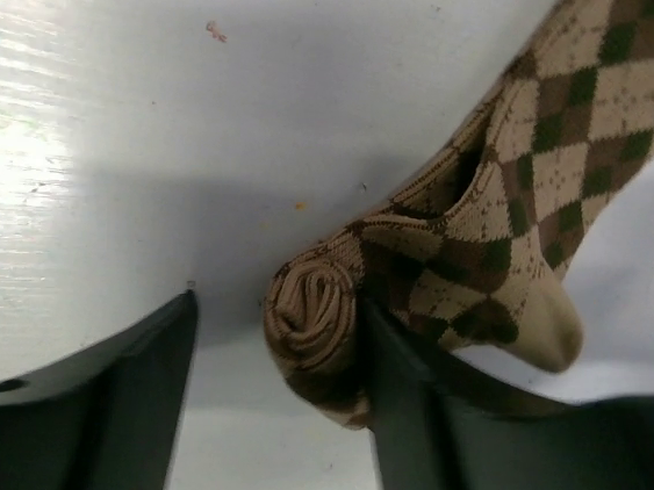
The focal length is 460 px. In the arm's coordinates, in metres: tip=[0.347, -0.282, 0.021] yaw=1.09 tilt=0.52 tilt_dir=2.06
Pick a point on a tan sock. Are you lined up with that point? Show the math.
Tan sock: at (467, 253)
Spot straight below the gripper: (276, 305)
Error right in the picture ≈ 0.063 m
Error up in the picture ≈ 0.015 m
Picture right, in the arm's axes = (cos(yaw), sin(yaw)) = (cos(1.09), sin(1.09)) = (0.462, 0.887)
Picture up, in the arm's axes = (-sin(yaw), cos(yaw)) = (-0.887, 0.462)
Move = error right × picture right + error up × picture up = 0.063 × (0.462, 0.887) + 0.015 × (-0.887, 0.462) = (0.016, 0.063) m
Target = tip + move = (0.347, -0.282) + (0.016, 0.063) = (0.363, -0.219) m
Distance to move = √(0.016² + 0.063²) = 0.065 m
Lined up (within 0.02 m)? 0.065 ≥ 0.02, so no
